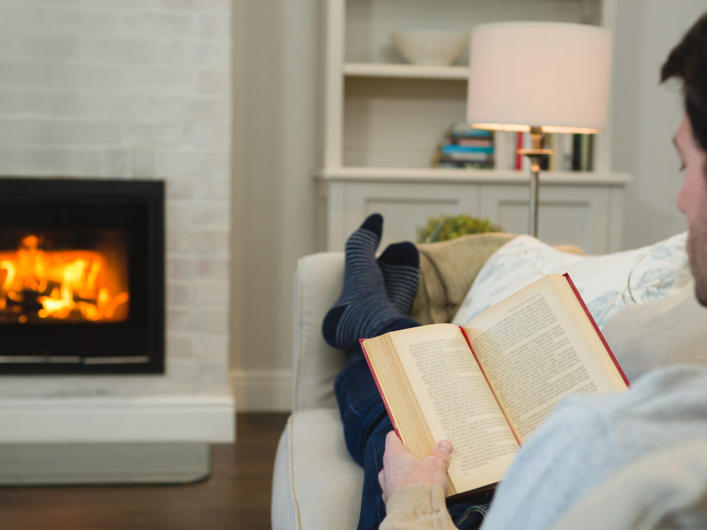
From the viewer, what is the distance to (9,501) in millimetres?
2052

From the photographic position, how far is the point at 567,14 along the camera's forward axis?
3.04m

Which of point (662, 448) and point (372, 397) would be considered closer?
point (662, 448)

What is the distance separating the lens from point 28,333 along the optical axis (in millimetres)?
2545

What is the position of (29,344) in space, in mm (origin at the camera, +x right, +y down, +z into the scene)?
(-1113, 273, 2545)

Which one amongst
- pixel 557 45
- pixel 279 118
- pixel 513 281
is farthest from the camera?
pixel 279 118

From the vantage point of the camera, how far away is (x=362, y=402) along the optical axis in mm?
1227

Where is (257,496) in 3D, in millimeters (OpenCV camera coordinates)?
(-281, 674, 2160)

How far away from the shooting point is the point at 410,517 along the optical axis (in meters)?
0.79

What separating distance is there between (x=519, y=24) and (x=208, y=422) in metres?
1.67

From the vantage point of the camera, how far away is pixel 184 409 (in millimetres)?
2586

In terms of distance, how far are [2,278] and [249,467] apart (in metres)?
1.07

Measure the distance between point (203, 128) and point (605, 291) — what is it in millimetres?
1727

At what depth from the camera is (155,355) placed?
2.58 meters

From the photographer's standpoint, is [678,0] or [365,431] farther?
[678,0]

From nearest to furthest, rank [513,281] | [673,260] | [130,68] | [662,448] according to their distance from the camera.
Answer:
1. [662,448]
2. [673,260]
3. [513,281]
4. [130,68]

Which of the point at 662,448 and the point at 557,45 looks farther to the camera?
the point at 557,45

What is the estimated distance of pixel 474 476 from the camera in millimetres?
875

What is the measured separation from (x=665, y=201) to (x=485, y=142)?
938mm

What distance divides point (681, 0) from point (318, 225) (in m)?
1.78

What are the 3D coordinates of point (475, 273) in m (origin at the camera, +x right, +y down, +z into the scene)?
(0.26, 0.02, 1.55)

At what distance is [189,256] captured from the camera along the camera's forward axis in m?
2.56

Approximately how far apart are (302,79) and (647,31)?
4.78 feet
